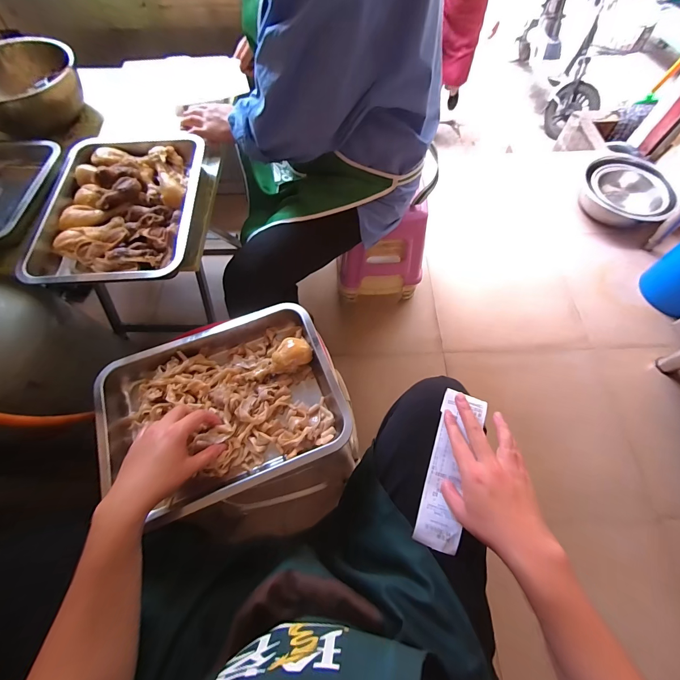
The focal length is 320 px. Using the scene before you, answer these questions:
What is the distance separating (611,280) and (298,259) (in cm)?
128.3

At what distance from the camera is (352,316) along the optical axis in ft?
3.759

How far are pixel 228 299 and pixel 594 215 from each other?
1544 mm

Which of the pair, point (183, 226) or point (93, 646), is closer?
point (93, 646)

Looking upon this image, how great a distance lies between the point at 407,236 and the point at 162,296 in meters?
0.864

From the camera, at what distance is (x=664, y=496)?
2.851 ft

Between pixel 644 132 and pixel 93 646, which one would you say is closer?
pixel 93 646

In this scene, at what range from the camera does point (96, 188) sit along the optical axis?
0.607m

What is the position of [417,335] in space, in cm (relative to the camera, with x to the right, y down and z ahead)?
(27.2, -1.5, 112.8)

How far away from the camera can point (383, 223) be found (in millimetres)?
747

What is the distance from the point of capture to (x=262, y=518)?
0.922m

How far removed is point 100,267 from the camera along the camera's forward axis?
21.59 inches

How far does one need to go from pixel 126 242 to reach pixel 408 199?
1.890ft

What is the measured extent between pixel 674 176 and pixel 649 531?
1397mm

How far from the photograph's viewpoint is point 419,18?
456 millimetres

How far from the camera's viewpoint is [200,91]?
34.99 inches

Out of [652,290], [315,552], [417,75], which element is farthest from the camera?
[652,290]

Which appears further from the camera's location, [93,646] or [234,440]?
[234,440]

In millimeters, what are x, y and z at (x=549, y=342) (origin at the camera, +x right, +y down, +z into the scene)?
(705, 9, 1085)

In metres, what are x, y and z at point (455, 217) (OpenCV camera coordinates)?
(0.554, -0.584, 1.546)

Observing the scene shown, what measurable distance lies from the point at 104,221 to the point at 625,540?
59.28 inches

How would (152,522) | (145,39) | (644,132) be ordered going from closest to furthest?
1. (152,522)
2. (145,39)
3. (644,132)

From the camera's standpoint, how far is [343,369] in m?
1.151
